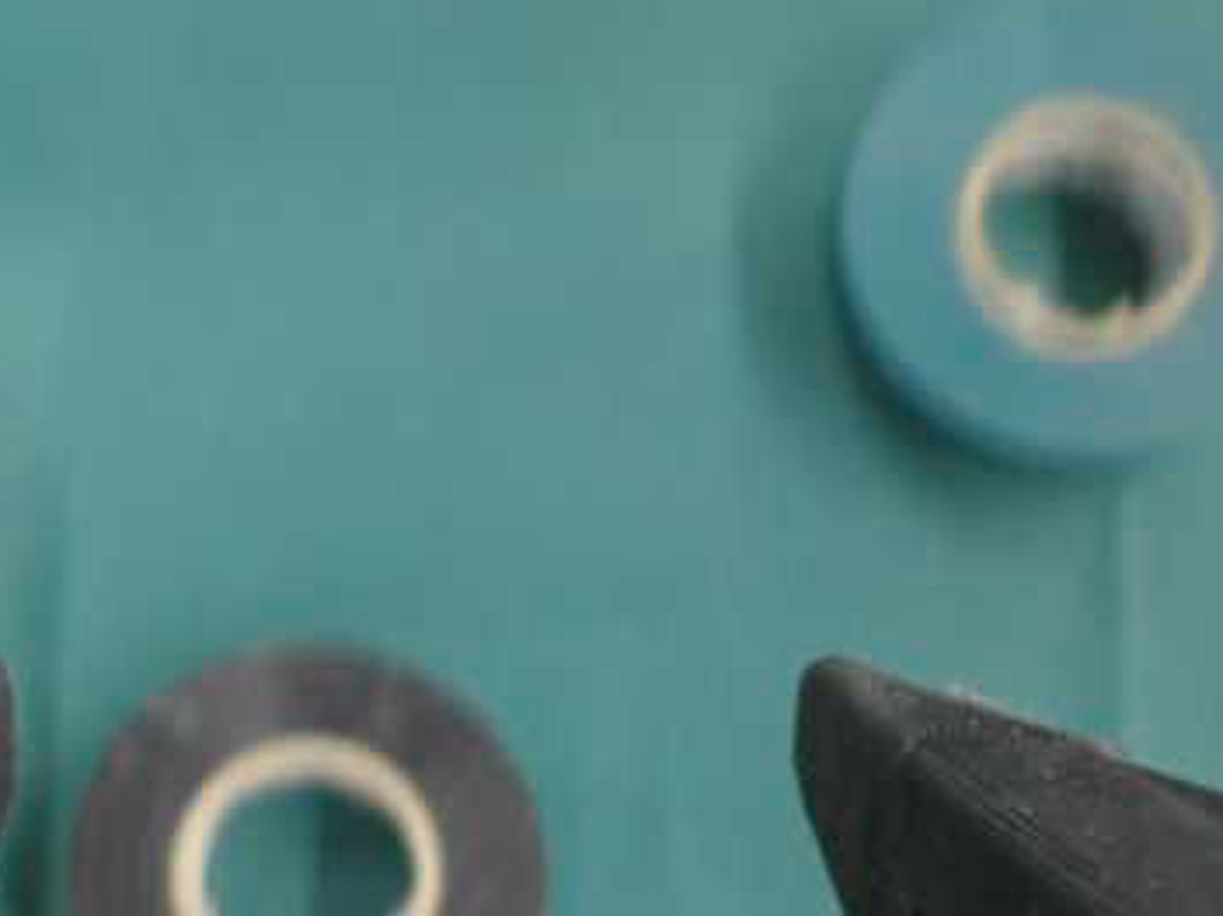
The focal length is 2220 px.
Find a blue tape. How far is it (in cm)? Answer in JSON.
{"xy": [1019, 398], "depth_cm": 32.6}
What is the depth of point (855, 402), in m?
0.343
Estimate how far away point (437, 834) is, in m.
0.315
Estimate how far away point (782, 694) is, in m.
0.336
